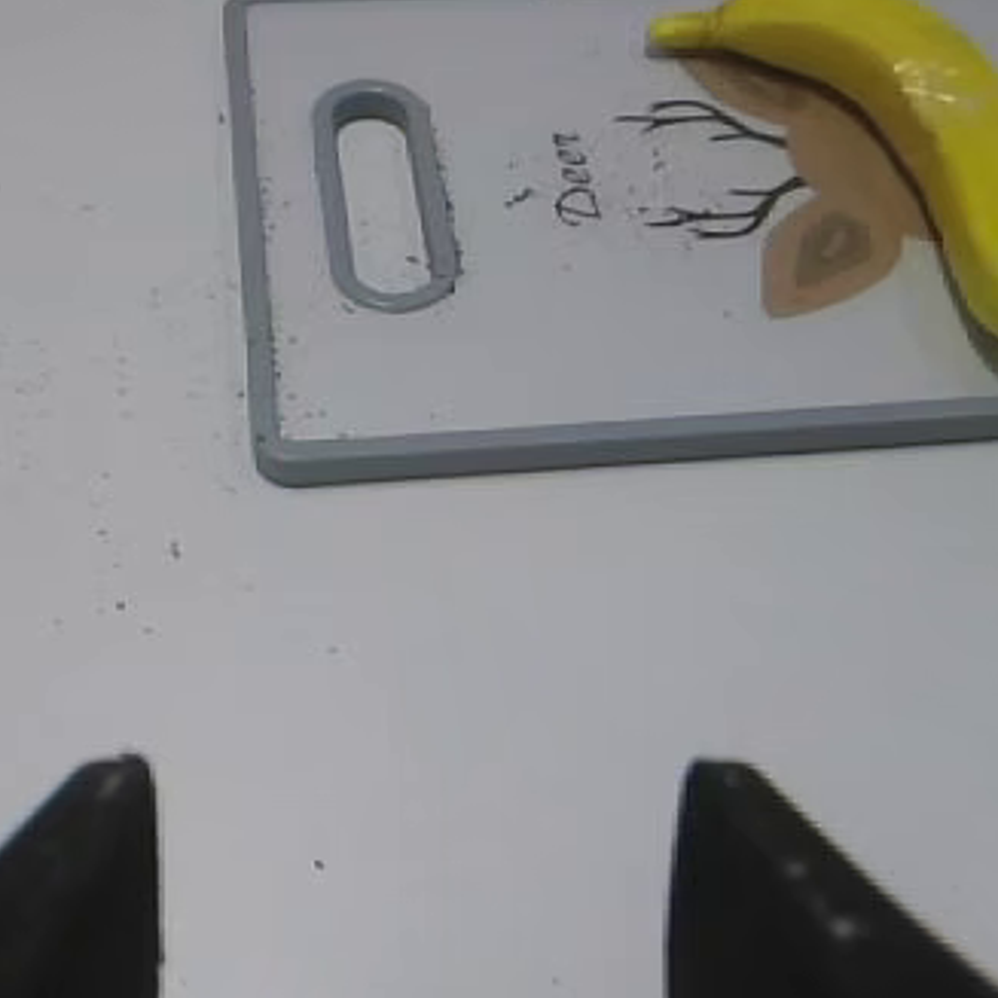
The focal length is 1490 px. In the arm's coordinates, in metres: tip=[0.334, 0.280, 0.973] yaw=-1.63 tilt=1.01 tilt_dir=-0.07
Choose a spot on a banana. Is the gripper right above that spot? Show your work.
Banana: pixel (859, 38)
Spot straight below the gripper: below the picture
Gap right in the picture: about 0.149 m
Gap up in the picture: about 0.362 m
Picture right, in the arm's axes = (cos(yaw), sin(yaw)) = (cos(-1.63), sin(-1.63)) = (-0.059, -0.998)
Picture up, in the arm's axes = (-sin(yaw), cos(yaw)) = (0.998, -0.059)
Move = gap right * picture right + gap up * picture up = 0.149 * (-0.059, -0.998) + 0.362 * (0.998, -0.059) = (0.352, -0.170) m
Target = tip + move = (0.334, 0.280) + (0.352, -0.170) = (0.686, 0.110) m
Distance to move = sqrt(0.352^2 + (-0.170)^2) = 0.391 m
Lined up (within 0.02 m)? 0.391 >= 0.02, so no
